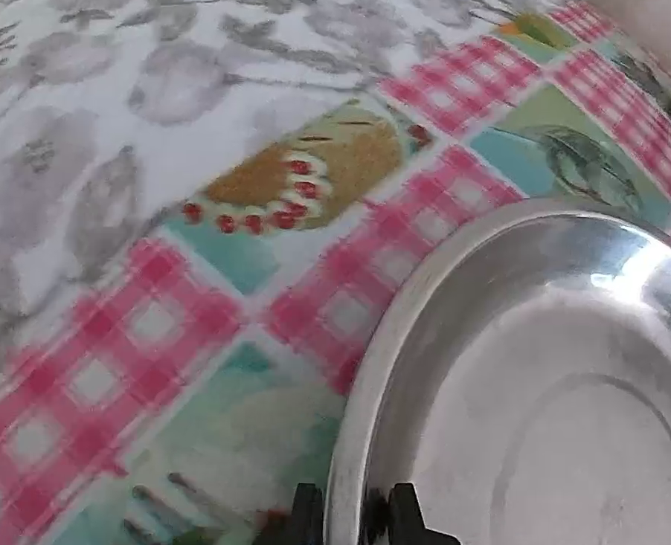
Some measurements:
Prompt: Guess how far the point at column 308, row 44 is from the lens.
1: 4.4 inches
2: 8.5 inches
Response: 2

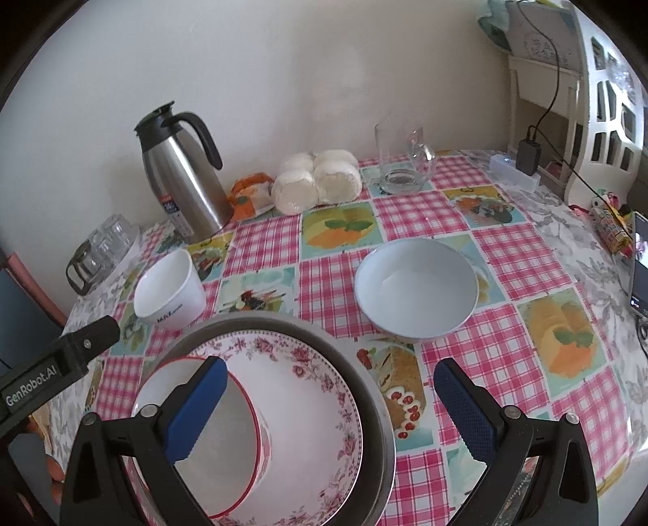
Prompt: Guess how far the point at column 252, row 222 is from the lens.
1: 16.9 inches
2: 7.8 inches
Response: 1

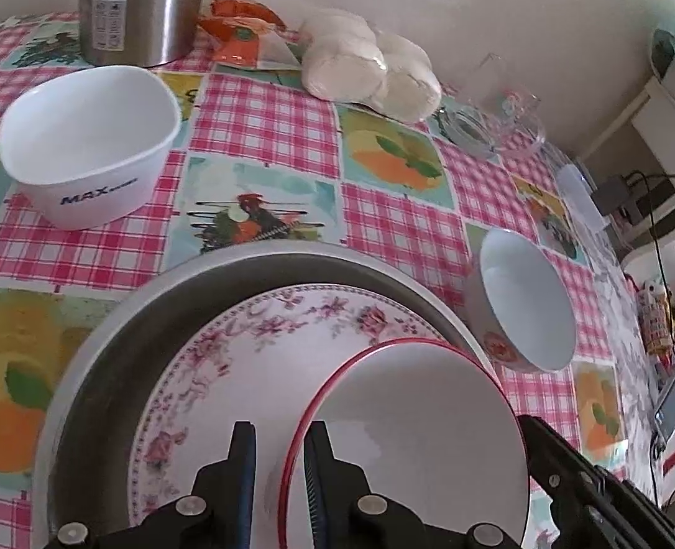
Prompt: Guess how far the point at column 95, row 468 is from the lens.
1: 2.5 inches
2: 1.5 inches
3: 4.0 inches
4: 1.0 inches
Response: 3

